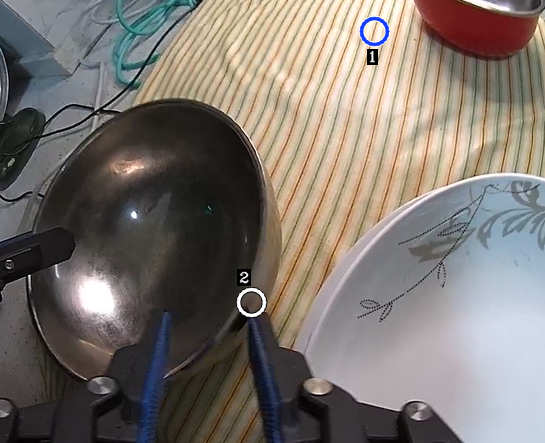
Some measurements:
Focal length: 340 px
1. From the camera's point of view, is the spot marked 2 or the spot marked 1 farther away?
spot marked 1
